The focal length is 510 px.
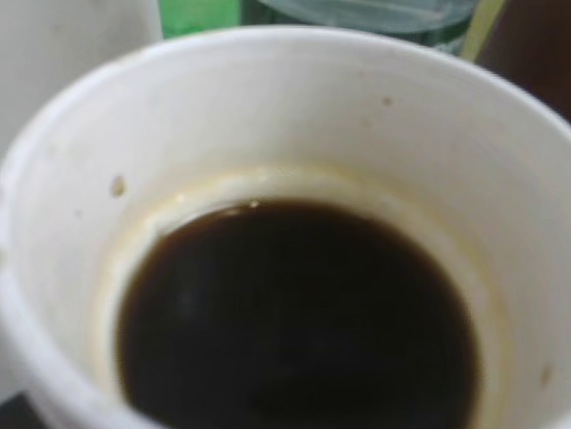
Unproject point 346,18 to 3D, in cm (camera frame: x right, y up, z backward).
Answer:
(1.3, 4.1, -10.5)

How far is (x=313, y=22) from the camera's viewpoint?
10.5cm

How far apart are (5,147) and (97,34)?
47 millimetres

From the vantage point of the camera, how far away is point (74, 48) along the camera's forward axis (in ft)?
0.489

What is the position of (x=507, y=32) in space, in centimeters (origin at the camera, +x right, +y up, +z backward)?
(6.8, 5.6, -15.9)

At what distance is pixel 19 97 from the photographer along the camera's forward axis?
0.493 feet

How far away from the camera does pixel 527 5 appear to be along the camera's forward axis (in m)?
0.147

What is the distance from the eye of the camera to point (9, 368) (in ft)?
0.404

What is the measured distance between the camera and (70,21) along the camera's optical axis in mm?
144

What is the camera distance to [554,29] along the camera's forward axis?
0.137 m

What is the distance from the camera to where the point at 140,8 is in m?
0.164

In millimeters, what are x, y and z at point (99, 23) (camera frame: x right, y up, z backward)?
(-56, 57, -151)

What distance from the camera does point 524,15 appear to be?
0.490 feet
